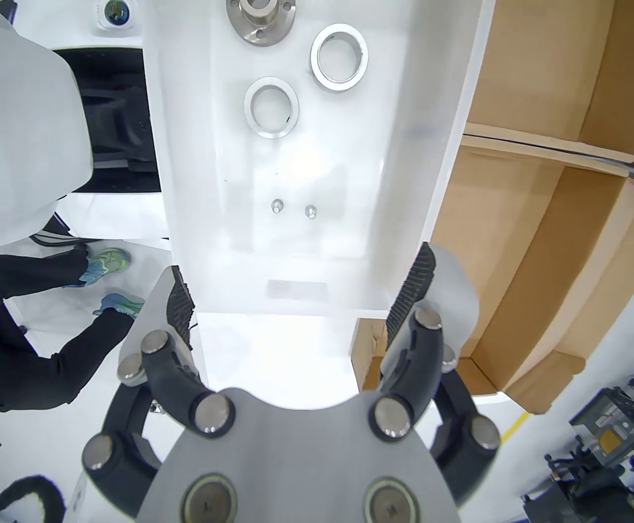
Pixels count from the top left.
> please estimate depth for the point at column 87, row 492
~1.960 meters
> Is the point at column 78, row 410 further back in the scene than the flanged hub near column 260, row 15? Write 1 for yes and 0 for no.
1
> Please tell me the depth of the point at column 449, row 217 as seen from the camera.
~0.272 meters
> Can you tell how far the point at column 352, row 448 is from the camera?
~0.052 meters
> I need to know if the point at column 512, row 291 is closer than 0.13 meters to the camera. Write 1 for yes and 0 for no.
0
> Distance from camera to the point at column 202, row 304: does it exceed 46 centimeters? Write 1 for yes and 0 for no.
0
